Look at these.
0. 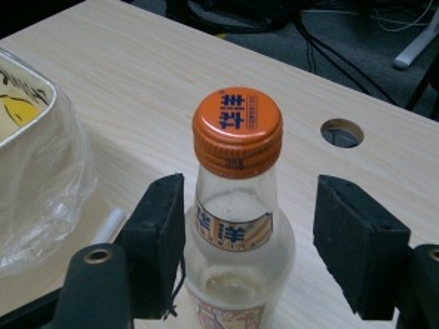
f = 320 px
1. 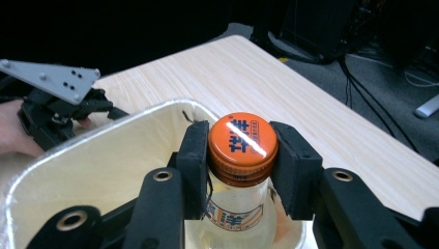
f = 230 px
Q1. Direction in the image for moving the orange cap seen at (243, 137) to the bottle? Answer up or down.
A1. down

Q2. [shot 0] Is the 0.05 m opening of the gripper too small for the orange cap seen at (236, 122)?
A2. no

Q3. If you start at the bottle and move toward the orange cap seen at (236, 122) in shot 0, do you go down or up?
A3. up

